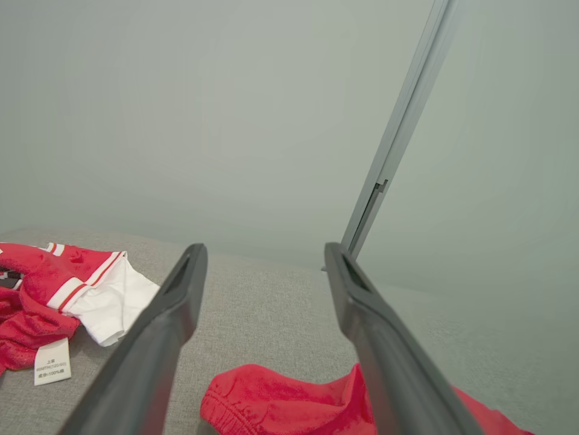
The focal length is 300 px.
What depth would a depth sensor at the camera report for the spot at pixel 410,183 in meters?
about 0.771 m
Depth to the spot at pixel 558,55, please. Give it in meters.
about 0.673 m
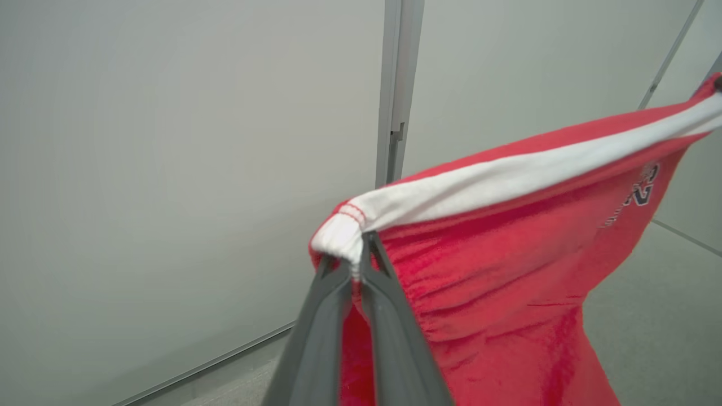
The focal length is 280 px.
What depth would a depth sensor at the camera report for the spot at pixel 89,106 in meters?
about 0.272 m
Depth to the spot at pixel 177,225, please. Give it in meters.
about 0.387 m
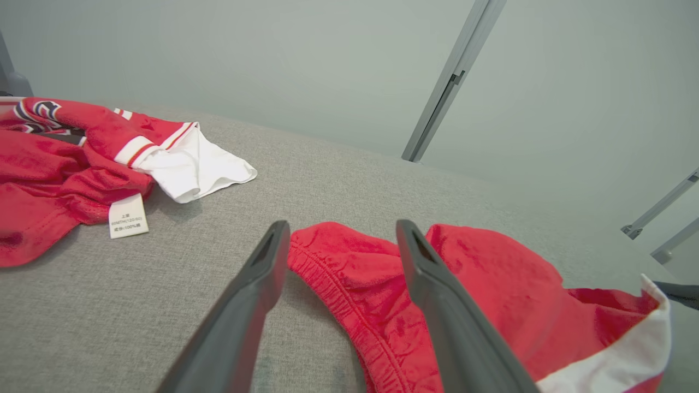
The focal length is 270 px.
What depth would a depth sensor at the camera report for the spot at pixel 606,174 in meters?
about 0.891 m
Depth to the spot at pixel 446,198, please. Give it in meters.
about 0.388 m
